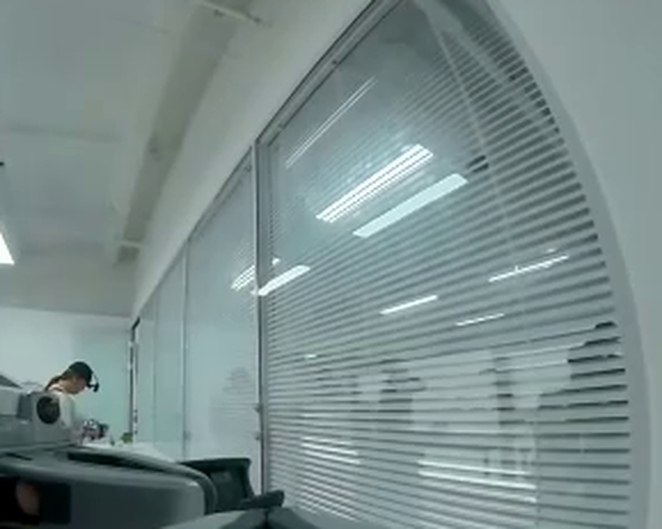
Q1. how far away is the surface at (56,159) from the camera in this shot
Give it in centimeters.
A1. Looks like 274.1 centimeters.

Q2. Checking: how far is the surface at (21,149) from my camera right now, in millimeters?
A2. Estimated at 2478 millimeters.

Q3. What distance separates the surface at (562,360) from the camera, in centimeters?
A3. 53.6 centimeters or so.

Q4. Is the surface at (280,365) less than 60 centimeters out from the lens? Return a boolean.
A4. False

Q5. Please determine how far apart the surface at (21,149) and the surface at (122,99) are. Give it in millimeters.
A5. Somewhere around 1188 millimeters.

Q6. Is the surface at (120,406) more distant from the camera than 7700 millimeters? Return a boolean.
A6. False

